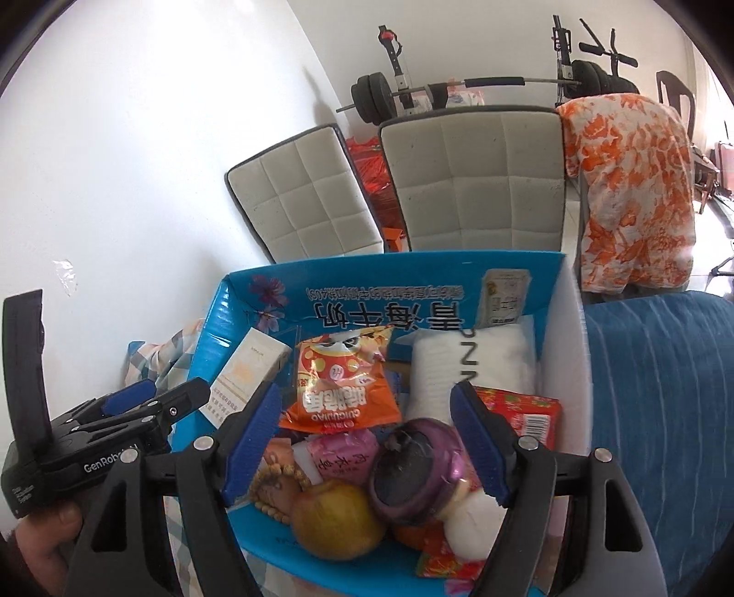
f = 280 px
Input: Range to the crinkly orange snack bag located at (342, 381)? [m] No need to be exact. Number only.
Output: 0.21
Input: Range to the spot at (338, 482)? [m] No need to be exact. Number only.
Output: 0.17
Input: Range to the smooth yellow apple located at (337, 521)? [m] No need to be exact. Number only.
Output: 0.15
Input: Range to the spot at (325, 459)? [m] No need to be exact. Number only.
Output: 0.19
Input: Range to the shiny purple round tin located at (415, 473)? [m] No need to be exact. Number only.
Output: 0.15
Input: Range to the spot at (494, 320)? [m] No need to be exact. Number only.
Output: 0.24
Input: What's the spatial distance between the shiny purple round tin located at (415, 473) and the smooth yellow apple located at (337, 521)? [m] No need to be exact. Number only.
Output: 0.06
